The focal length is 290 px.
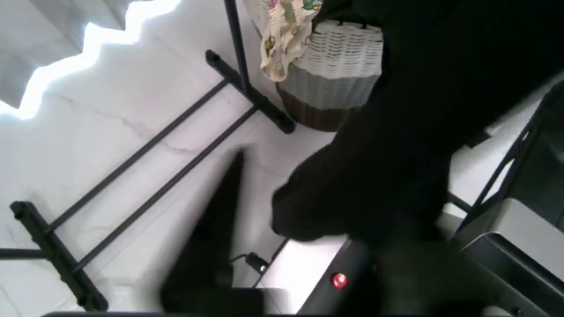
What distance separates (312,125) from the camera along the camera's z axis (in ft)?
2.875

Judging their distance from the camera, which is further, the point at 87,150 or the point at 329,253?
the point at 87,150

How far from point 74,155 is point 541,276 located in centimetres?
107.3

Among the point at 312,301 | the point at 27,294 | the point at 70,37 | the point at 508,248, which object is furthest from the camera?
the point at 70,37

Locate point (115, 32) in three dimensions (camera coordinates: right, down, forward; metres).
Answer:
(-0.584, -0.450, 1.011)

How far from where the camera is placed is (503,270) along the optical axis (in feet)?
1.014

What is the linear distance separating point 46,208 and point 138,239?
0.290 m

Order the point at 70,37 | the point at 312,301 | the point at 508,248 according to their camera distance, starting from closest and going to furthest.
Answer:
the point at 508,248
the point at 312,301
the point at 70,37

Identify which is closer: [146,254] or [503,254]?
[503,254]

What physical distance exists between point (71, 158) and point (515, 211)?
3.445 ft

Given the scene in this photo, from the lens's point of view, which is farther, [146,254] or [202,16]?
[202,16]

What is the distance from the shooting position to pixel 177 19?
1.047m

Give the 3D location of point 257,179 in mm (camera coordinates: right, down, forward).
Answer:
(-67, 61, 855)

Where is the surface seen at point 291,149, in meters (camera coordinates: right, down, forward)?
(0.034, -0.029, 0.889)

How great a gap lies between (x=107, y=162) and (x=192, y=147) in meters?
0.258

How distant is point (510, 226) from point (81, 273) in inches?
36.32

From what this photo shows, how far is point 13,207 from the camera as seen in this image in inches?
30.91

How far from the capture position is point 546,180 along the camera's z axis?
34.8 centimetres

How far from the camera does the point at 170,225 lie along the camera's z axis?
811mm

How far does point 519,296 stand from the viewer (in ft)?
1.005

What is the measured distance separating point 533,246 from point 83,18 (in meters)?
1.308

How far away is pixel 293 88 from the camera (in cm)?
71.7

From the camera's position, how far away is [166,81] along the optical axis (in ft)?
3.161
